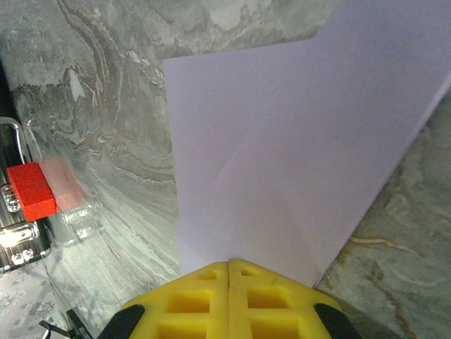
the red block at (36, 199) length estimate: 6.5 cm.
